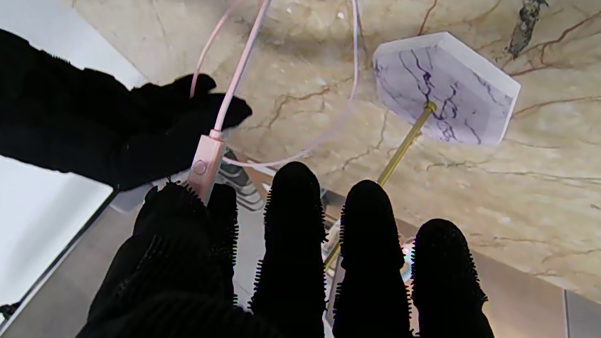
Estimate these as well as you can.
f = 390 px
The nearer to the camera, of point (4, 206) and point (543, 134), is point (543, 134).
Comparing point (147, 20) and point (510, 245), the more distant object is point (147, 20).
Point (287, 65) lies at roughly 37.0 centimetres from the camera.
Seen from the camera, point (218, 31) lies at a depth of 40.2 centimetres.
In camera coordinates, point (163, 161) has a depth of 18.6 centimetres.
